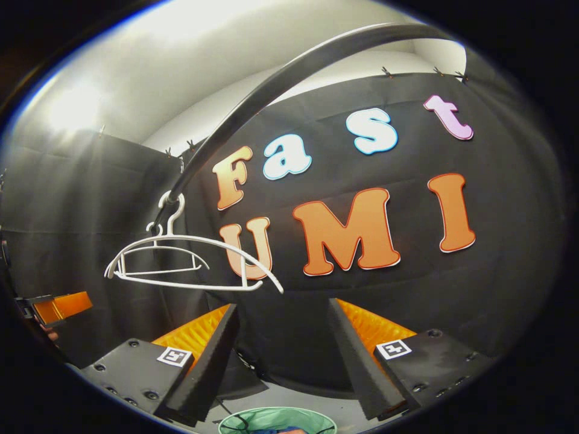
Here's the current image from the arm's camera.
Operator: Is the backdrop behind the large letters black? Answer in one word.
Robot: Yes
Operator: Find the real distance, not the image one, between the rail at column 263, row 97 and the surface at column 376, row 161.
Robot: About 655 millimeters.
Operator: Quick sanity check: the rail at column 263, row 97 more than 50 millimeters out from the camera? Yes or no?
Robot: Yes.
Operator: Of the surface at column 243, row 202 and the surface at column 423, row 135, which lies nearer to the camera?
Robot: The surface at column 423, row 135.
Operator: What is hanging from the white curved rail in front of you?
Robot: White hangers, but the rail is black.
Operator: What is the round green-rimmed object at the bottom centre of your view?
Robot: It looks like a green-rimmed basket or hamper with something inside it.
